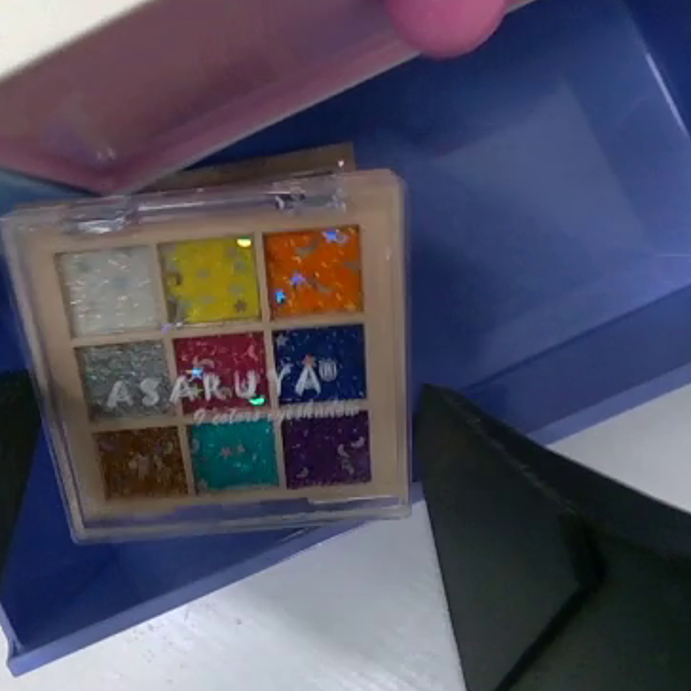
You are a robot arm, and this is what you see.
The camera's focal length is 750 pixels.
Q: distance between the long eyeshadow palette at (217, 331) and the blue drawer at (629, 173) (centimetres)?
15.7cm
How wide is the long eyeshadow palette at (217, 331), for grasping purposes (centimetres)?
6.7cm
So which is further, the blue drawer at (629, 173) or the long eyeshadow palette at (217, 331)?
The blue drawer
